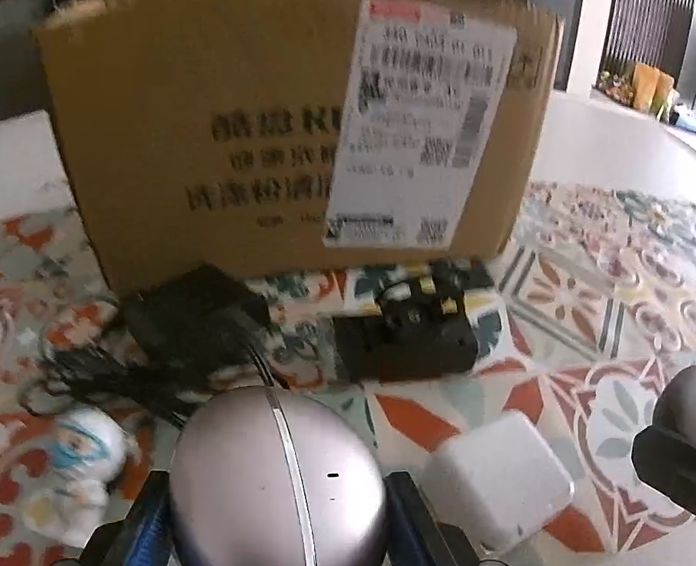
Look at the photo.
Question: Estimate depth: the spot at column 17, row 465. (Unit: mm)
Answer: 158

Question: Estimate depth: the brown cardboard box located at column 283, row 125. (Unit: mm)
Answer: 195

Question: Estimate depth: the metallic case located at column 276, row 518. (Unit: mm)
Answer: 86

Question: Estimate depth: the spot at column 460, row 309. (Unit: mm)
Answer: 204

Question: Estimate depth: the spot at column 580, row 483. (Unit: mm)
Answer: 177

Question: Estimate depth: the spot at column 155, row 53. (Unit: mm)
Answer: 162

